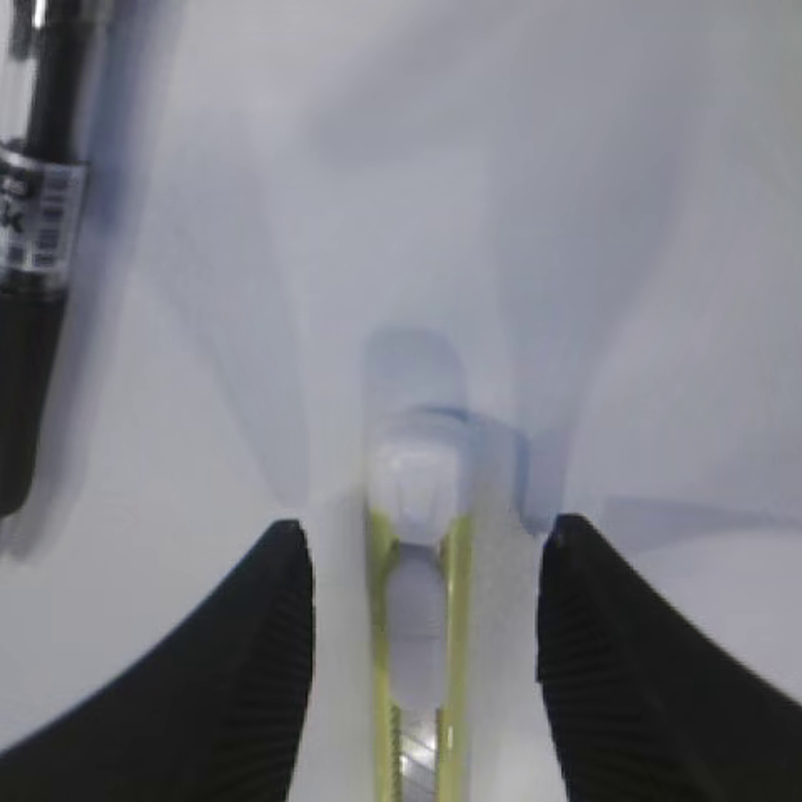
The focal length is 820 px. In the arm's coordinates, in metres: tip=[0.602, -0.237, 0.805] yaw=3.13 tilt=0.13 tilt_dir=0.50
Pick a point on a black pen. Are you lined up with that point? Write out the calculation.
Black pen: at (17, 283)
Going straight down, the gripper lands at: (421, 541)
Offset right in the picture ~ -0.055 m
Offset up in the picture ~ 0.036 m
Picture right, in the arm's axes = (cos(yaw), sin(yaw)) = (cos(3.13), sin(3.13)) = (-1.000, 0.012)
Picture up, in the arm's axes = (-sin(yaw), cos(yaw)) = (-0.012, -1.000)
Move = offset right * picture right + offset up * picture up = -0.055 * (-1.000, 0.012) + 0.036 * (-0.012, -1.000) = (0.055, -0.037) m
New position = tip + move = (0.602, -0.237) + (0.055, -0.037) = (0.657, -0.274) m
Length of the move = sqrt(0.055**2 + (-0.037)**2) = 0.066 m
Lined up (within 0.02 m)? 0.066 >= 0.02, so no
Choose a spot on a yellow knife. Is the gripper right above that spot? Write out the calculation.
Yellow knife: at (421, 645)
Going straight down, the gripper lands at: (421, 541)
Offset right in the picture ~ 0.000 m
Offset up in the picture ~ -0.015 m
Picture right, in the arm's axes = (cos(yaw), sin(yaw)) = (cos(3.13), sin(3.13)) = (-1.000, 0.012)
Picture up, in the arm's axes = (-sin(yaw), cos(yaw)) = (-0.012, -1.000)
Move = offset right * picture right + offset up * picture up = 0.000 * (-1.000, 0.012) + (-0.015) * (-0.012, -1.000) = (0.000, 0.015) m
New position = tip + move = (0.602, -0.237) + (0.000, 0.015) = (0.602, -0.222) m
Length of the move = sqrt(0.000**2 + 0.015**2) = 0.015 m
Lined up (within 0.02 m)? 0.015 < 0.02, so yes
